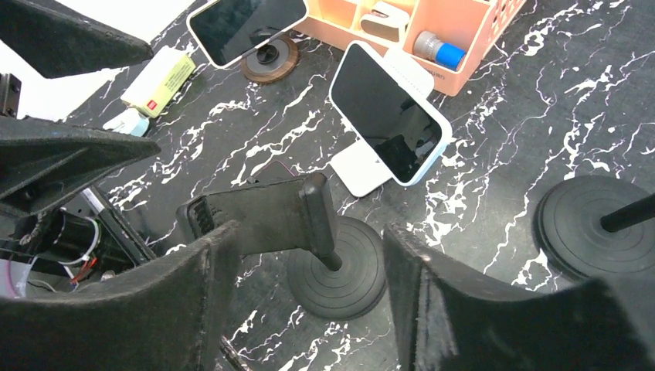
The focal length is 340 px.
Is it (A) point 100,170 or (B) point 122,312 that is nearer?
(B) point 122,312

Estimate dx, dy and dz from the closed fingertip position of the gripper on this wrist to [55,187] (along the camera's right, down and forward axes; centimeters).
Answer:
(-14.9, -1.8, 4.2)

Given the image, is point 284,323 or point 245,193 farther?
point 284,323

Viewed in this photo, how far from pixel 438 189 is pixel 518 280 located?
121 millimetres

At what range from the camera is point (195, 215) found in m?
0.167

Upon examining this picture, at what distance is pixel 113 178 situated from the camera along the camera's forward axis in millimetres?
498

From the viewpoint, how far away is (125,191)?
48.1 centimetres

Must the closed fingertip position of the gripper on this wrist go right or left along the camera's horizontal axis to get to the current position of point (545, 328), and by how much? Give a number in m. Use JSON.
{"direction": "right", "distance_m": 0.037}

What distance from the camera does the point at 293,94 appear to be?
1.591 ft

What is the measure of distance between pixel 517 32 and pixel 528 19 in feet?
0.090

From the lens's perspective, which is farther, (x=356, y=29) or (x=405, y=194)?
(x=356, y=29)

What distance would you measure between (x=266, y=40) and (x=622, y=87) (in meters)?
0.436

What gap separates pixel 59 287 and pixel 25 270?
68 mm

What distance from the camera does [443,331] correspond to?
0.241 ft

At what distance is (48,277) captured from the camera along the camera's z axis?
0.454m

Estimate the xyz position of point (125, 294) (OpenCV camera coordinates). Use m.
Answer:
(-0.041, 0.021, 0.067)

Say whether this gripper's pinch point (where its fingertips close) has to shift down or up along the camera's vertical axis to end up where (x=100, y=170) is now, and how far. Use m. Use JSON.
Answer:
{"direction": "up", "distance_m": 0.028}

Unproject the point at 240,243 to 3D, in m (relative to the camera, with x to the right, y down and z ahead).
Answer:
(-0.039, 0.024, 0.149)

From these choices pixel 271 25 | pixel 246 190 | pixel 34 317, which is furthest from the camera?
pixel 271 25

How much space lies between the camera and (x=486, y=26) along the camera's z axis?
375 millimetres

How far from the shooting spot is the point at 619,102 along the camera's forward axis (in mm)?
374

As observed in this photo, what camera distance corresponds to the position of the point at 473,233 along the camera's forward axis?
35.2cm

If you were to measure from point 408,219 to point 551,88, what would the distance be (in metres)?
0.238

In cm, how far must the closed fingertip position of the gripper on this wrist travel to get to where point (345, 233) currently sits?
21.4

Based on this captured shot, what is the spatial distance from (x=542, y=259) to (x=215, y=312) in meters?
0.330

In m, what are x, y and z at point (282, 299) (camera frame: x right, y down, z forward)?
(-0.050, 0.122, 0.368)

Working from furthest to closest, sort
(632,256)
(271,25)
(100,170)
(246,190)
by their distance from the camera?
1. (271,25)
2. (632,256)
3. (100,170)
4. (246,190)
